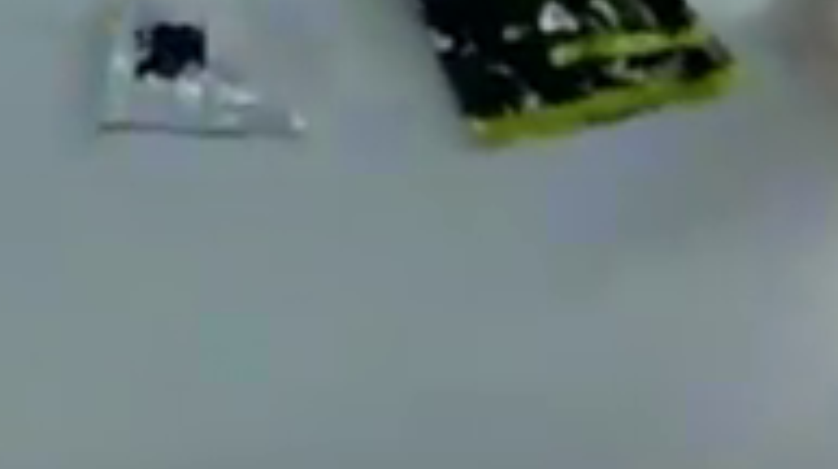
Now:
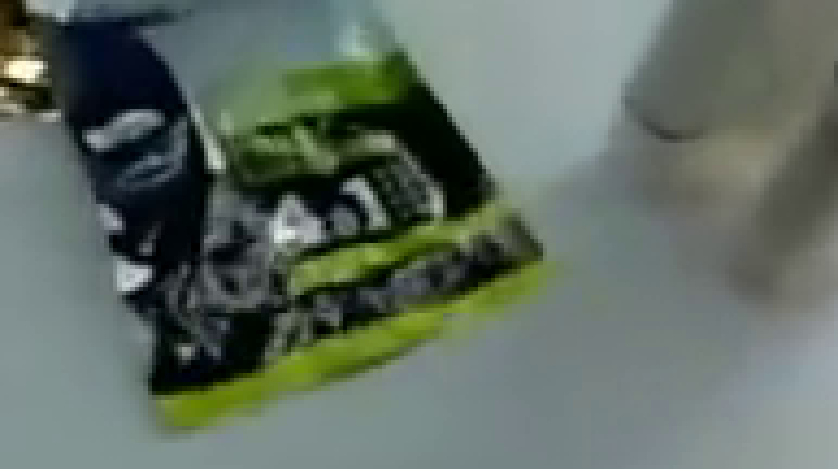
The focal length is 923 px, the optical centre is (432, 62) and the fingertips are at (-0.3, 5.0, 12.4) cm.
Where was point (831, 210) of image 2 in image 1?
out of view
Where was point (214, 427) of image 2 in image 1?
[512, 147]
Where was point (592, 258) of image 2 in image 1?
[768, 69]
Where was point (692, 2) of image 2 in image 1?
out of view
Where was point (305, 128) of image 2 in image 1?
out of view
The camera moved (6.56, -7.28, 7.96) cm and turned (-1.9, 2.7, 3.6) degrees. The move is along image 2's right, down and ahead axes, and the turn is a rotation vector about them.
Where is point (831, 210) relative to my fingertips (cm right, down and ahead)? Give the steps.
In image 1: out of view, so can't triangulate
Depth ≈ 23.3 cm
Right of the camera ≈ 10.9 cm
Down from the camera ≈ 4.0 cm
From the fingertips = (right, down, depth) − fingertips = (10.9, 4.0, 23.3) − (-0.3, 5.0, 12.4) = (11.2, -1.0, 10.9) cm
Between the fingers? no
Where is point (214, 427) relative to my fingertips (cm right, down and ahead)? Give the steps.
In image 1: (512, 147)
Lens distortion: too large to triangulate
Depth ≈ 20.5 cm
Right of the camera ≈ -5.2 cm
Down from the camera ≈ 8.8 cm
From the fingertips = (right, down, depth) − fingertips = (-5.2, 8.8, 20.5) − (-0.3, 5.0, 12.4) = (-4.9, 3.8, 8.1) cm
Between the fingers? no
